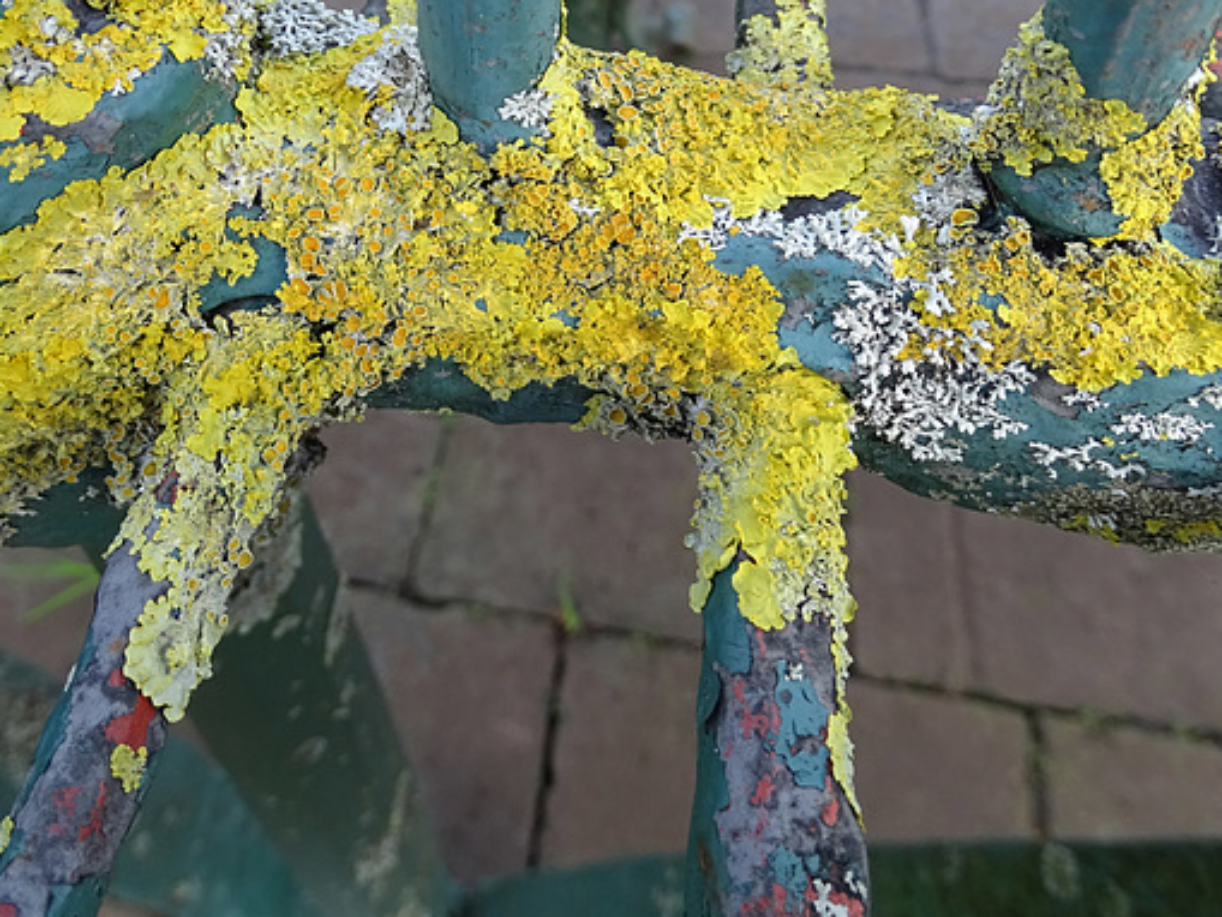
<question>The paving brick at (466, 721) is how far from the camera? Give it in mm.</question>
<answer>556</answer>
